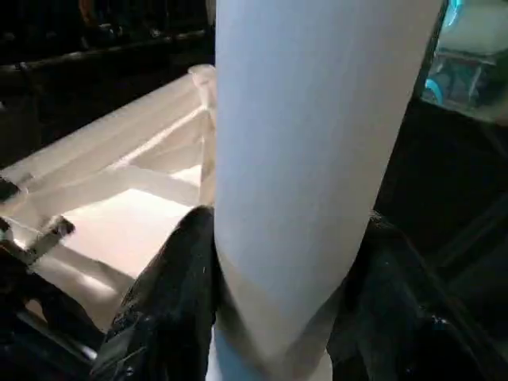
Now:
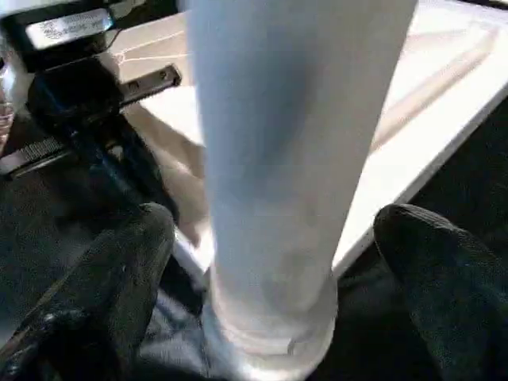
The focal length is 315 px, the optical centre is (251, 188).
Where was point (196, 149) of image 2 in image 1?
[117, 273]
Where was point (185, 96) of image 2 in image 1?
[98, 219]
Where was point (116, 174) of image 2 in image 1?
[28, 340]
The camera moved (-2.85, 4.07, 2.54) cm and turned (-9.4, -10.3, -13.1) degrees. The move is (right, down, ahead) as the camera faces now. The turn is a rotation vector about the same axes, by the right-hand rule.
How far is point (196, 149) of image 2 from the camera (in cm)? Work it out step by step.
In image 1: (117, 273)
Lens distortion: small
Without the rotation = (117, 273) rotated by (9.4, 10.3, 13.1) degrees = (173, 193)
Disparity in y = 193 - 149 = 44 px
Pixels from centre = 193 - 188 = 5 px
Depth = (focal length × move down - pixels from centre × move ahead) / disparity = (315 × 4.07 - 5 × 2.54) / 44 = (1282.05 - 12.7) / 44 = 1269.35 / 44 = 28.8 cm
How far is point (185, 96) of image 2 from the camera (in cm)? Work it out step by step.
In image 1: (98, 219)
Lens distortion: small
Without the rotation = (98, 219) rotated by (9.4, 10.3, 13.1) degrees = (165, 140)
Disparity in y = 140 - 96 = 44 px
Pixels from centre = 140 - 188 = -48 px
Depth = (focal length × move down - pixels from centre × move ahead) / disparity = (315 × 4.07 - (-48) × 2.54) / 44 = (1282.05 - (-121.92)) / 44 = 1403.97 / 44 = 31.9 cm
